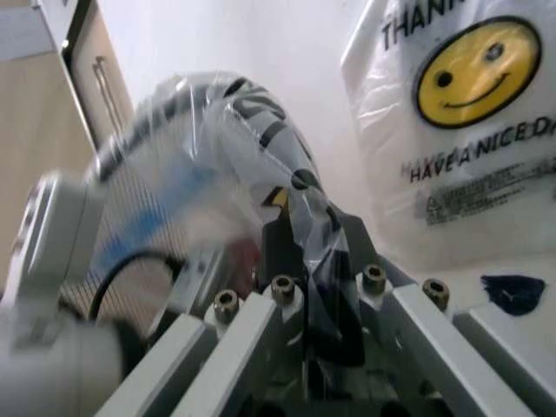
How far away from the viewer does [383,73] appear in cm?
40.1

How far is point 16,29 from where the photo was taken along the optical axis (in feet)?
5.422

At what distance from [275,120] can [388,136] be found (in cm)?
33.3

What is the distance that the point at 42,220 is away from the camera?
14.0 cm

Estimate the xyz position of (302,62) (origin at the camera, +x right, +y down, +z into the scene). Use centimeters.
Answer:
(4.6, -19.2, 48.5)

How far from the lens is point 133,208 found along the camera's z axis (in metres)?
0.182

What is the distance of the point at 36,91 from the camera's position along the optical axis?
1622 mm

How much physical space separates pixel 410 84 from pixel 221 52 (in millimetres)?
381

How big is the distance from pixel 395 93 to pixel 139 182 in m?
0.356

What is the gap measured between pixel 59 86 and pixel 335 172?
192.5 centimetres

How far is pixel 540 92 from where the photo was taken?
1.013 feet

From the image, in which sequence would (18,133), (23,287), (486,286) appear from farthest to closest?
(18,133), (486,286), (23,287)

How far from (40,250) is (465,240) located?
46.2 centimetres

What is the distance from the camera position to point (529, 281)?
37.1 centimetres

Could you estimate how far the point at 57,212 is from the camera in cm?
14.1

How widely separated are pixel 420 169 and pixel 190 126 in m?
0.355

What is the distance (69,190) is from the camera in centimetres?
14.5

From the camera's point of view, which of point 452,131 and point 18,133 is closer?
point 452,131

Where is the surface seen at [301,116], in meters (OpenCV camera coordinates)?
(0.047, -0.128, 0.512)

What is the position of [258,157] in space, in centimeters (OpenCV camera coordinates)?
(-0.8, -1.8, 12.9)

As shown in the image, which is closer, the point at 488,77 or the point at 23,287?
the point at 23,287

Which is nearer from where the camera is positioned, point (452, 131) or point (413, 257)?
point (452, 131)

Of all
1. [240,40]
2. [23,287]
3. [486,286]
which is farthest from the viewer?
[240,40]
